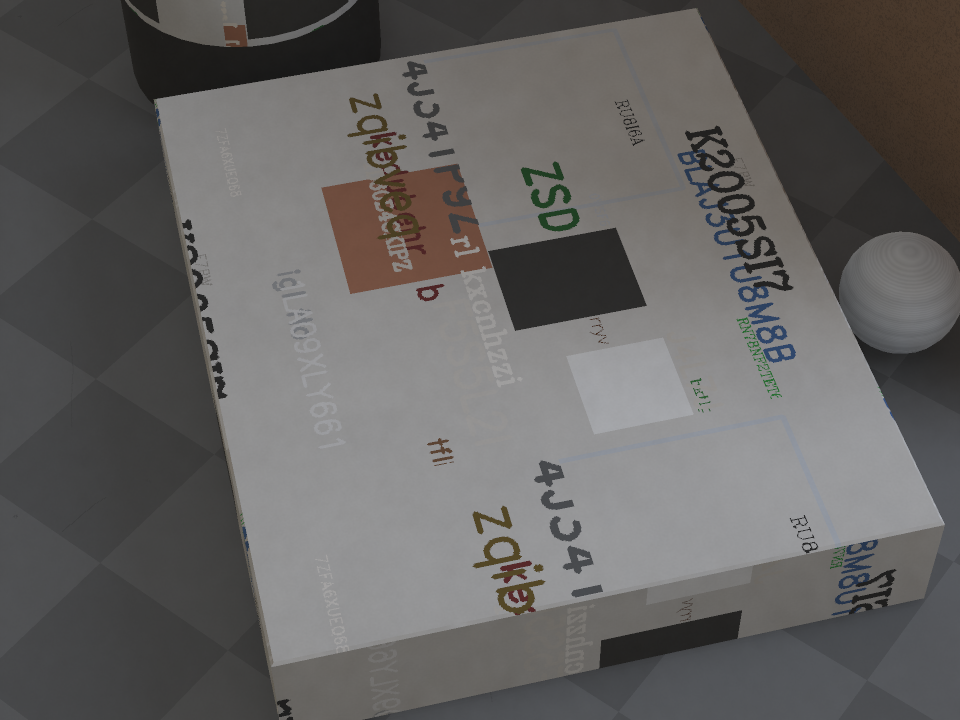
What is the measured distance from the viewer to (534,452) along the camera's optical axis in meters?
0.560

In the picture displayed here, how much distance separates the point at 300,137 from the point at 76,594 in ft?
0.530

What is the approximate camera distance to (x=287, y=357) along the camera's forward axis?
0.583 m

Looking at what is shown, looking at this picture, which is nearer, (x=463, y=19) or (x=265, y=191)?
(x=265, y=191)

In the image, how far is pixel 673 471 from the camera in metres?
0.556

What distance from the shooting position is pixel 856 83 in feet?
2.244

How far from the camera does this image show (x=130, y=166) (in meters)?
0.686

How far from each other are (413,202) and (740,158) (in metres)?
0.103

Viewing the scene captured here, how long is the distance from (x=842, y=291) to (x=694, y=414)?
3.13 inches

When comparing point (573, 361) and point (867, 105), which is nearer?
point (573, 361)

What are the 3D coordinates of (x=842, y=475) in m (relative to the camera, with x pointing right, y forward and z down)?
(0.098, 0.555, 0.031)

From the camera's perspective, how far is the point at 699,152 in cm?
63.6

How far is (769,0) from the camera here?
718 mm

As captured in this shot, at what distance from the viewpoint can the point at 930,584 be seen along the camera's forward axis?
0.576 meters

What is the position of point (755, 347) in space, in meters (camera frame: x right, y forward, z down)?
(0.079, 0.584, -0.004)

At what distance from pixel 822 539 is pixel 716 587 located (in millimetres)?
31

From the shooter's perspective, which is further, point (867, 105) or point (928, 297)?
point (867, 105)

